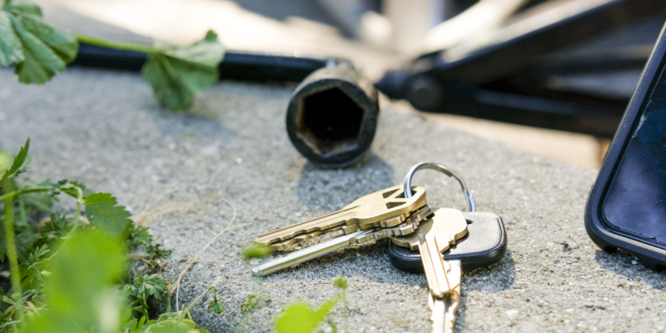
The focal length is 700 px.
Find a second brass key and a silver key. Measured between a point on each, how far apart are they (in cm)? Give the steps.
Second brass key: pixel (358, 214), depth ≈ 19.6 cm
Silver key: pixel (342, 243), depth ≈ 19.3 cm
Difference in the image plane ≈ 0.9 cm
Depth difference = 19.6 - 19.3 = 0.3 cm
Total distance = sqrt(difference in the image plane^2 + depth difference^2) = sqrt(0.9^2 + 0.3^2) = 0.9 cm
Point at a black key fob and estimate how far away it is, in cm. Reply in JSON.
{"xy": [464, 248], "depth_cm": 18.6}
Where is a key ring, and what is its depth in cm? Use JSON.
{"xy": [445, 172], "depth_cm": 21.4}
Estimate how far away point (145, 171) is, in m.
0.259
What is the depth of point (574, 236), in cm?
20.4
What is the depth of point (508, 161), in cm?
25.2
